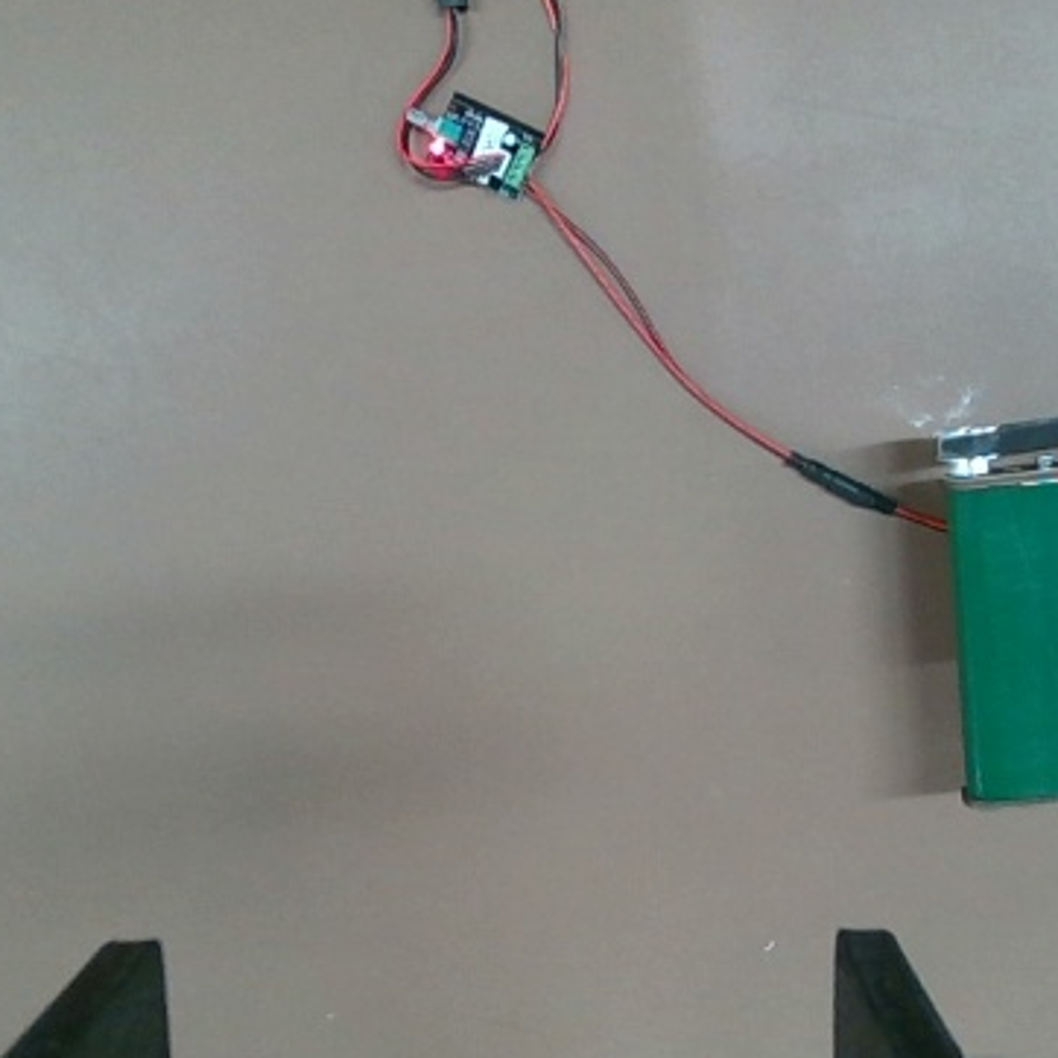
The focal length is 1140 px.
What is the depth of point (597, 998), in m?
0.626
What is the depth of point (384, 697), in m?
0.603
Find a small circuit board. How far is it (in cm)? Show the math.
Pixel: (501, 147)
Endpoints: (437, 123), (531, 170)
Size in pixels = sqrt((531 - 437)^2 + (170 - 123)^2) = 105 px
Actual size: about 5.1 cm
Distance = focal length * actual size / size in pixels = 1140 * 5.1 / 105 = 55.4 cm
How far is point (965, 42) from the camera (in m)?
0.542
